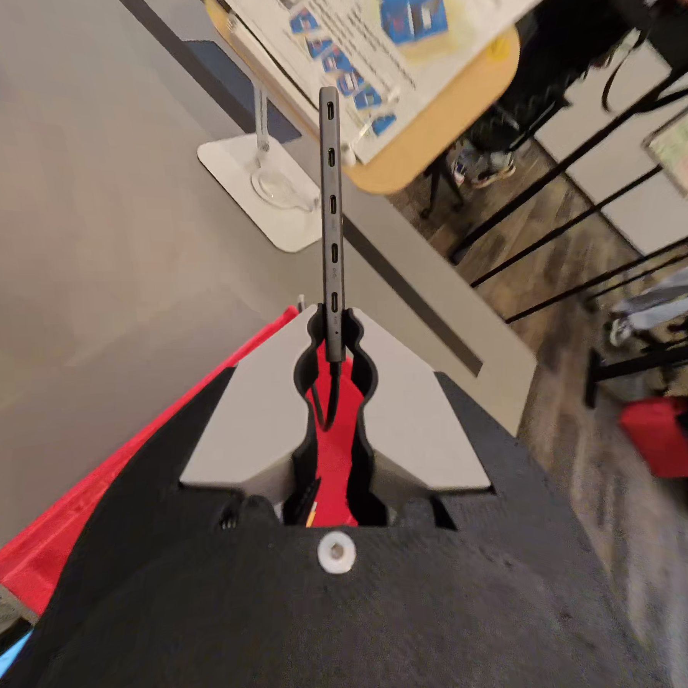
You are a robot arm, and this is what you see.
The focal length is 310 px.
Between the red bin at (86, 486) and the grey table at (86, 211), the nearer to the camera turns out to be the red bin.
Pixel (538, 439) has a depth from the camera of 169.1 cm.
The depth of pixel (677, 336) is 317.9 cm.
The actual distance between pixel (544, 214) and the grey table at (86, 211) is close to 360.5 cm.
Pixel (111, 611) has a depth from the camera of 4.3 cm.
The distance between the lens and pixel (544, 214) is 299.4 cm.
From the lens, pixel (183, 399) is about 25.3 cm away.
